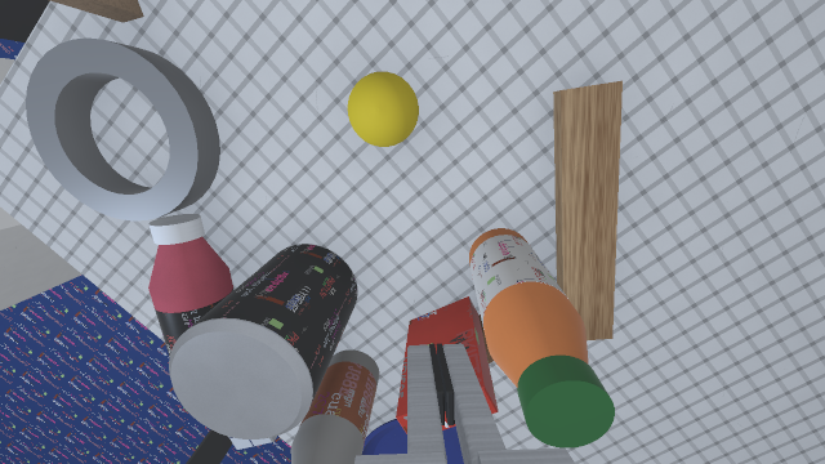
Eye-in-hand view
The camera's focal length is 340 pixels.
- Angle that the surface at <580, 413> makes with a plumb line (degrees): 90°
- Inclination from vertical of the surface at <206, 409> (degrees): 90°
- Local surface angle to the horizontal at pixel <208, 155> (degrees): 90°
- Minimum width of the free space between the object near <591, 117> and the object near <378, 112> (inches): 3.3 in
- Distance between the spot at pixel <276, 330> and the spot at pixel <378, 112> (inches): 4.9 in
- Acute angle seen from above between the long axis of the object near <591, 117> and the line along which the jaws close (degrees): 83°
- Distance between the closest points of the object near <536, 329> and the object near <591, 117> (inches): 0.7 in
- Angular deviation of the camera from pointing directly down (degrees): 19°
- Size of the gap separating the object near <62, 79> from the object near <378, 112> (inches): 3.9 in
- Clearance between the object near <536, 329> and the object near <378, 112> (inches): 3.4 in
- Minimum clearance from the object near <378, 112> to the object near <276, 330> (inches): 3.4 in
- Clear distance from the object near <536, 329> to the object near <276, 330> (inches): 3.4 in
